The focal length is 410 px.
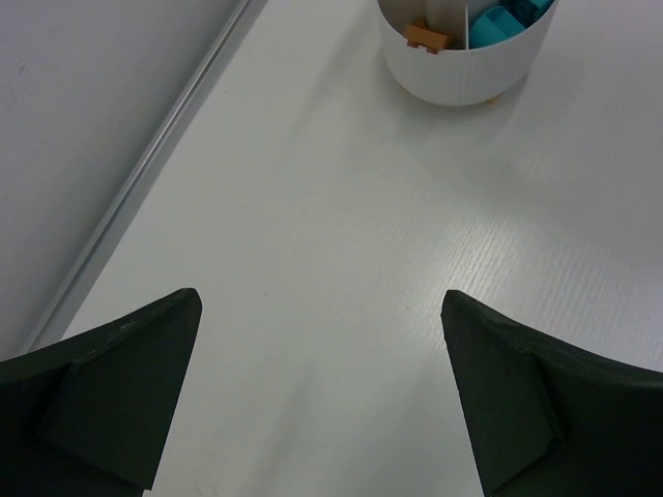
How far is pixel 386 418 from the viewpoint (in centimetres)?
33.6

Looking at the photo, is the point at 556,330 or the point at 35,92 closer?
the point at 556,330

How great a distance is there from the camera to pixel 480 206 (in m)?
0.365

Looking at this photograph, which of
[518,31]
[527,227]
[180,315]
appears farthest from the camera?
[527,227]

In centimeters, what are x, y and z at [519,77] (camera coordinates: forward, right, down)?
(35.7, 16.5, -15.8)

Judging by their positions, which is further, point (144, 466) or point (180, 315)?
point (180, 315)

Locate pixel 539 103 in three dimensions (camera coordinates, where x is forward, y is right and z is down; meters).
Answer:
(0.379, 0.194, -0.143)

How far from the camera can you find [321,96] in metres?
0.432

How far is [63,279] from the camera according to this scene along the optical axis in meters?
0.465

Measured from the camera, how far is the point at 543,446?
78 millimetres

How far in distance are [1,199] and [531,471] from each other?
0.470 meters

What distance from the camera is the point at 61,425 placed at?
0.077m

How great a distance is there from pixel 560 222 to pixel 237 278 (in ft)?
0.981

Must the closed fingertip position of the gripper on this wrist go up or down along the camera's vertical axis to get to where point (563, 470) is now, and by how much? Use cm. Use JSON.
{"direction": "down", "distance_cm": 2.3}

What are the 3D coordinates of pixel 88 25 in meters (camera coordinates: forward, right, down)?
(0.381, -0.234, -0.218)

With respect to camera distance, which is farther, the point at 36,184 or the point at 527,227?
the point at 36,184

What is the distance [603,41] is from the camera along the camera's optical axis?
15.01 inches

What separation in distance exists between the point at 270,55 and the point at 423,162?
0.223 metres

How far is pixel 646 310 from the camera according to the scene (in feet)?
1.035

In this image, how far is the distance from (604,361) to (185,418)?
0.372m

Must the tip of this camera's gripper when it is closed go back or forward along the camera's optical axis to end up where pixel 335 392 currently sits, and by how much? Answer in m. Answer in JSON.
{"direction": "forward", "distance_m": 0.200}

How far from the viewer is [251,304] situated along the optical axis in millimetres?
387

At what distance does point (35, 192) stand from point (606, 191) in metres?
0.536

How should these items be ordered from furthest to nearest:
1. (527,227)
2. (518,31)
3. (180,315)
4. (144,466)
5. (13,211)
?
1. (13,211)
2. (527,227)
3. (518,31)
4. (180,315)
5. (144,466)

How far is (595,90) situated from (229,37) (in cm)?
40.8

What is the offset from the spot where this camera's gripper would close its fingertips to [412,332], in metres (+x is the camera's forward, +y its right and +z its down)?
(0.200, 0.074, 0.052)

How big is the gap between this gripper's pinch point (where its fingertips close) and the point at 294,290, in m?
0.235
